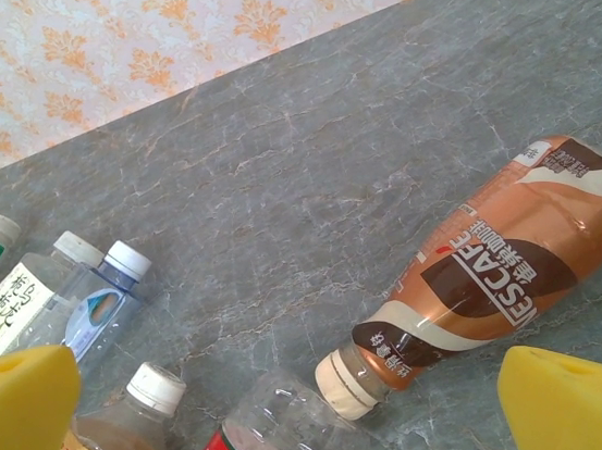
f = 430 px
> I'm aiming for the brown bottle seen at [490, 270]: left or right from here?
right
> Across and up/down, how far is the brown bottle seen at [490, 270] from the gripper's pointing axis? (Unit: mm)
right 84, down 29
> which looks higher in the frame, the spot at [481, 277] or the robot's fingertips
the spot at [481, 277]
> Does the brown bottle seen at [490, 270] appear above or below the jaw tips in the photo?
above
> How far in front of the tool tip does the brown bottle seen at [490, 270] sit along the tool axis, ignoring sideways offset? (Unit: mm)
79
